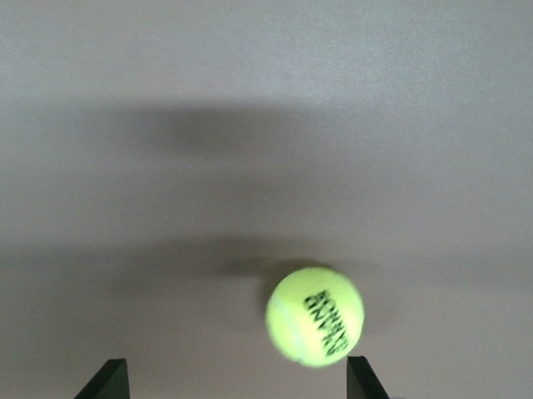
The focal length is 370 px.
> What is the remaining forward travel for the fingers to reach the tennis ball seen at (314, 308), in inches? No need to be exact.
Around 3 inches
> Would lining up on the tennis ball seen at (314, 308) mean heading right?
Yes
